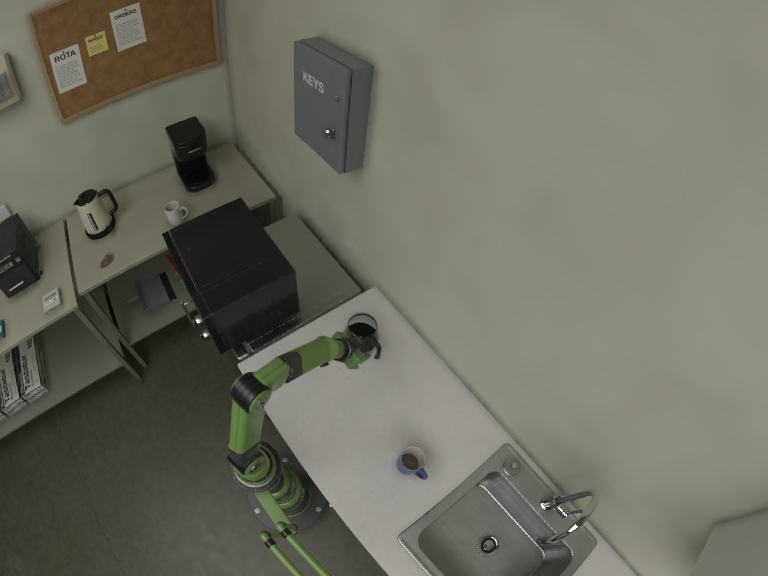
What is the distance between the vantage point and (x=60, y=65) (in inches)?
44.44

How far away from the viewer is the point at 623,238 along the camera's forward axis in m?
0.630

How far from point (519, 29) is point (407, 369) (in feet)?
3.648

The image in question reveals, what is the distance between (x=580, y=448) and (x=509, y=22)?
3.593 feet

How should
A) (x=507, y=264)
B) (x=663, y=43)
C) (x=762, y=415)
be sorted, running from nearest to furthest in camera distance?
1. (x=663, y=43)
2. (x=762, y=415)
3. (x=507, y=264)

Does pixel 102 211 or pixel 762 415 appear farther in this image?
pixel 102 211

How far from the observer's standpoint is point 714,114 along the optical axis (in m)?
0.389

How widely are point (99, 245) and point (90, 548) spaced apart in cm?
169.8

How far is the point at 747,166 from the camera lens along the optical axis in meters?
0.379

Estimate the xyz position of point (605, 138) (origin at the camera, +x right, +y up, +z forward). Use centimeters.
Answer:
(38.4, 25.9, 56.9)

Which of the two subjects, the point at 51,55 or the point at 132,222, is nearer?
the point at 51,55

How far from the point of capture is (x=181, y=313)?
6.710ft

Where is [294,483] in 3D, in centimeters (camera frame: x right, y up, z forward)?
(-39.0, -85.1, 152.6)

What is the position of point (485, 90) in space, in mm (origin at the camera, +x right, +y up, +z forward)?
(211, 411, 723)

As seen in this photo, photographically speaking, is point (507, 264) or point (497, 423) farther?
point (497, 423)

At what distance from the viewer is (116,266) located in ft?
5.016

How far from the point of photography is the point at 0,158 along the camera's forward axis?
1173 millimetres

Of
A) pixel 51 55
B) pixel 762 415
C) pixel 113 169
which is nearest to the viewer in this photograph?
pixel 762 415

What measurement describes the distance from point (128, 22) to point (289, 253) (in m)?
1.383

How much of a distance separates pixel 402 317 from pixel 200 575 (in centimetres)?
171.3

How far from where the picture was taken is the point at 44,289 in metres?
1.392

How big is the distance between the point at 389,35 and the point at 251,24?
0.945 m

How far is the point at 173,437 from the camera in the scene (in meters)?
1.901
